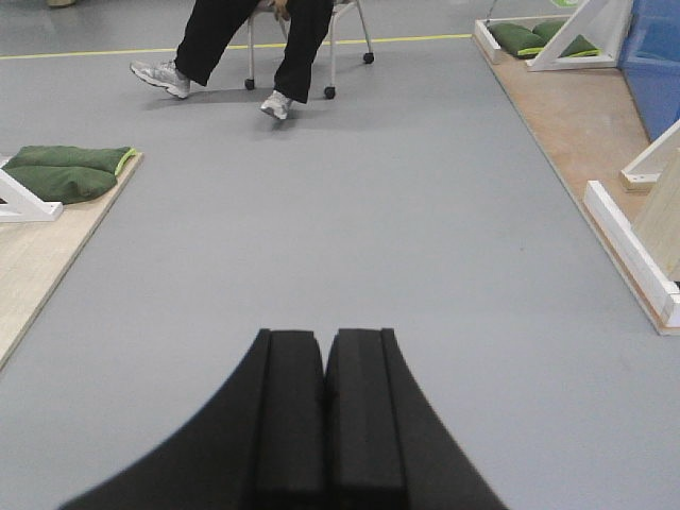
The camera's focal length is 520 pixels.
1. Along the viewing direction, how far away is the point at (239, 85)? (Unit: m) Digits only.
2.74
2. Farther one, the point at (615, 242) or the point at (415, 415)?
point at (615, 242)
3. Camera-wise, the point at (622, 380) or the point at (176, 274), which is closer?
point at (622, 380)
